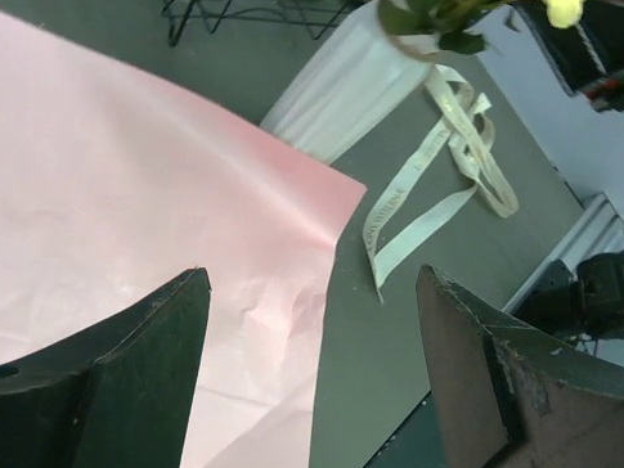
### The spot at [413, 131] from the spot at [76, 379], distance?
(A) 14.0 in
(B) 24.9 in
(B)

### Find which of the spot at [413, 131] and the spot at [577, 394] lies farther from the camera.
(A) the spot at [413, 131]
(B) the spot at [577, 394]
(A)

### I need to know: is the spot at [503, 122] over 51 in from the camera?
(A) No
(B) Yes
(A)

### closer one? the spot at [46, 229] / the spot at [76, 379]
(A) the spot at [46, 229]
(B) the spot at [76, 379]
(B)

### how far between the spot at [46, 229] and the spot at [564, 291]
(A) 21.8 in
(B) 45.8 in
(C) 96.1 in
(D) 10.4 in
(A)

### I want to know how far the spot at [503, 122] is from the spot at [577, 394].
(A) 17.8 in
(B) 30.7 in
(B)

